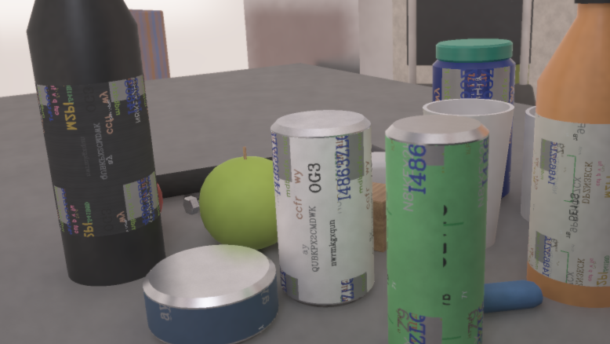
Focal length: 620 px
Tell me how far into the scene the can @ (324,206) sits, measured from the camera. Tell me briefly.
15.2 in.
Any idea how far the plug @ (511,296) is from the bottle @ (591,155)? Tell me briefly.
Estimated: 3.9 in.
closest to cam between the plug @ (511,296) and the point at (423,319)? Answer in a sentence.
It looks like the point at (423,319) is nearer.
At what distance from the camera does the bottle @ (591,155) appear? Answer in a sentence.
The bottle @ (591,155) sits about 14.5 in away.
